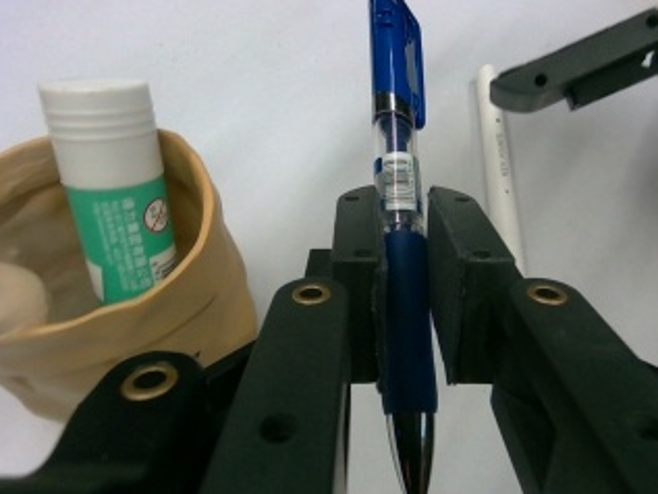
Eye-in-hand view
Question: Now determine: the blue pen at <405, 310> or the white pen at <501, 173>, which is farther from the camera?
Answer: white pen

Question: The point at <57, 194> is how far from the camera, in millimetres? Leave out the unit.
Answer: 154

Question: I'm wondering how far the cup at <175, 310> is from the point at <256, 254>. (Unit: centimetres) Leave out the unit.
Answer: 9

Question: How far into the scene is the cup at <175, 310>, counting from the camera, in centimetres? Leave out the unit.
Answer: 12

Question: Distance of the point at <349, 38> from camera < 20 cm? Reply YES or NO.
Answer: NO

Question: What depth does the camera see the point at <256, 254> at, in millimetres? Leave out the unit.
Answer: 208

